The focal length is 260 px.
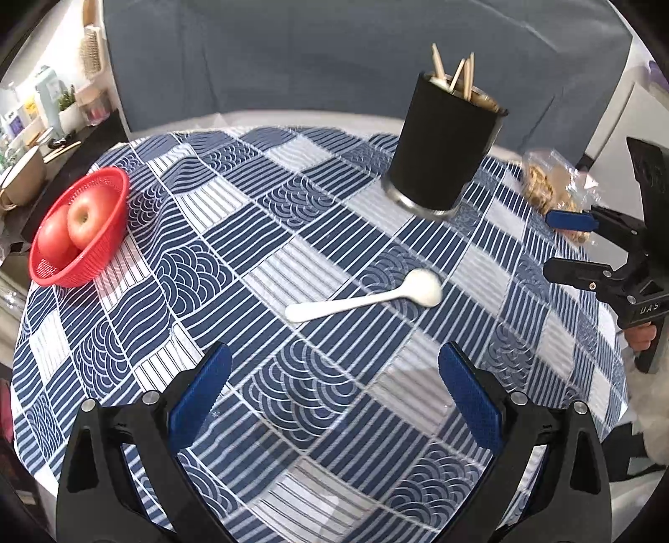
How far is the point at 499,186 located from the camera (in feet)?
1.274

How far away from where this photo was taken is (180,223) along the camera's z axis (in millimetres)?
257

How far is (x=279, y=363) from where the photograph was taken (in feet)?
0.646

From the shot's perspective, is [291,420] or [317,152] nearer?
[291,420]

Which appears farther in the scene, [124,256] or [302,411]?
[124,256]

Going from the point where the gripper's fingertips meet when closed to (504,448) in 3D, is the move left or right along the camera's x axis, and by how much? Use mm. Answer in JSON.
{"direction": "right", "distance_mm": 44}

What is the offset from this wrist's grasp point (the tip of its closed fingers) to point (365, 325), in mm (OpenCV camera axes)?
(28, 12, 93)

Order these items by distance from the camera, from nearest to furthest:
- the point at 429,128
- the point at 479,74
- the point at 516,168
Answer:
the point at 429,128
the point at 479,74
the point at 516,168

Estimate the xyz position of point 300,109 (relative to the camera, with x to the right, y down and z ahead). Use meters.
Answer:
(-0.064, -0.308, 0.417)

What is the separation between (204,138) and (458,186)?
395 mm

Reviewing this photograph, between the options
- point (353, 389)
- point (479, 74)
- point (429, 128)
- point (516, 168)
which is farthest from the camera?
point (516, 168)

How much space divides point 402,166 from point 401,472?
31.6cm

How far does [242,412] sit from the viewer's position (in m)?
0.171

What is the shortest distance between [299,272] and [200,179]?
201 mm

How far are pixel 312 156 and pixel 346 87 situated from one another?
0.178m

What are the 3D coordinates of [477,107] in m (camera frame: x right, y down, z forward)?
(0.135, -0.154, 0.178)

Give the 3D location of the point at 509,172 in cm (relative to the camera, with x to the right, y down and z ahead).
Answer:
(37.0, -21.0, 42.2)

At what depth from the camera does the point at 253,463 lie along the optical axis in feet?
0.491

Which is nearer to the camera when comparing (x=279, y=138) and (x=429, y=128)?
(x=429, y=128)

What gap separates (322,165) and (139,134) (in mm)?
453

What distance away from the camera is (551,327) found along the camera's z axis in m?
0.243

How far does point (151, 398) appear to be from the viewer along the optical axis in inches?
2.38

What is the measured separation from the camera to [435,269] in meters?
0.265

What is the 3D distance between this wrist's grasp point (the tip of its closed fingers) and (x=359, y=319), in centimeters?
9.8

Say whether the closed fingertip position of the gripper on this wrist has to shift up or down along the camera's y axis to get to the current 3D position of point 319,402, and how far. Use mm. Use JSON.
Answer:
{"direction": "down", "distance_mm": 68}

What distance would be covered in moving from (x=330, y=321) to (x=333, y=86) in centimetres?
40.9

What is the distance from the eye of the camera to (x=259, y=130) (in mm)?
376
